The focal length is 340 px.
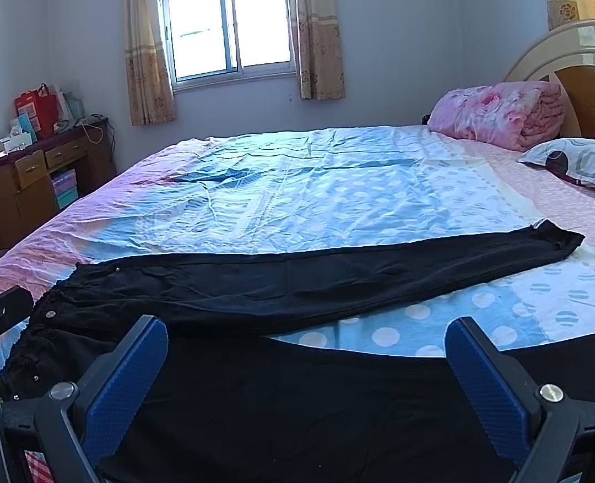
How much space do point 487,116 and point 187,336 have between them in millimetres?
1257

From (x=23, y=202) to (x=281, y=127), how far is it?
182.1cm

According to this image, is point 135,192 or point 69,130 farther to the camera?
point 69,130

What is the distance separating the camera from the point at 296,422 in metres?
0.280

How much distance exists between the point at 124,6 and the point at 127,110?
0.857 m

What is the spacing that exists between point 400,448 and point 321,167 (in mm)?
831

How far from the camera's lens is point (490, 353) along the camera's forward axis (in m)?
0.083

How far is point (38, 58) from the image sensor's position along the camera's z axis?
186.1cm

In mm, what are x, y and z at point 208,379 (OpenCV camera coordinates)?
(-94, 146, 328)

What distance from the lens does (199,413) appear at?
0.956ft

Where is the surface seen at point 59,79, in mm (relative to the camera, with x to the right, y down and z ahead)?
(-2076, -1352, 2130)

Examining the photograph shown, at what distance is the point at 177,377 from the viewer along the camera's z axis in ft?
1.083

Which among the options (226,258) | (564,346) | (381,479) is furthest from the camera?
(226,258)

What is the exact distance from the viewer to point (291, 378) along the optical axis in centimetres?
32.3

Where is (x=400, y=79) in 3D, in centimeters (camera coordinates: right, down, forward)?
(73.3, -115.1, 213.4)

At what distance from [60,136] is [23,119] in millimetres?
377

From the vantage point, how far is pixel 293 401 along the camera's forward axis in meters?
0.299

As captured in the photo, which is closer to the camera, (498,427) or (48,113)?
(498,427)

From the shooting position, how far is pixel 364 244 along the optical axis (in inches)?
21.88

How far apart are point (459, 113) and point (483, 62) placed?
0.988 m

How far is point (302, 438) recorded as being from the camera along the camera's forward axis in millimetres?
265

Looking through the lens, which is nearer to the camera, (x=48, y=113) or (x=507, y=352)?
(x=507, y=352)

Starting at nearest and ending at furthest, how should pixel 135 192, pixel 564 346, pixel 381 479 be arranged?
pixel 381 479 → pixel 564 346 → pixel 135 192
